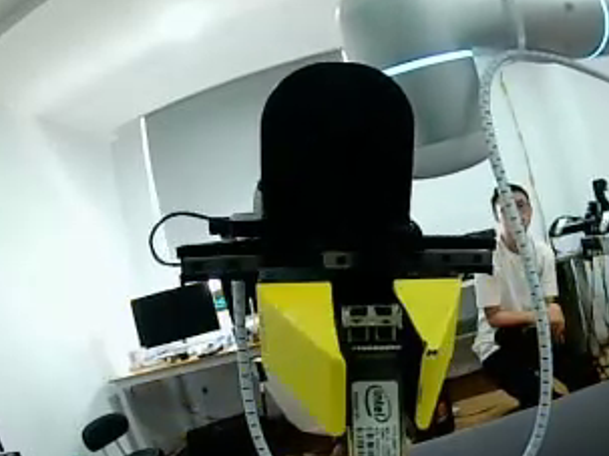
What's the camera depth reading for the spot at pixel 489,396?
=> About 2.31 m
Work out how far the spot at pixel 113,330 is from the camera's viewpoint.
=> About 2.60 m
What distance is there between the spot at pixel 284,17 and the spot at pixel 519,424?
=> About 2.70 m
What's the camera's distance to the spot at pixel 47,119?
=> About 2.54 m
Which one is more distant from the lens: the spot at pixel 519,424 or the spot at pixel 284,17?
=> The spot at pixel 284,17
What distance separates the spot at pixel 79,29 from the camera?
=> About 1.99 m
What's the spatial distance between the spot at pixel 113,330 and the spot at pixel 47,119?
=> About 1.56 m
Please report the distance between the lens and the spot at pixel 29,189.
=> About 2.22 m
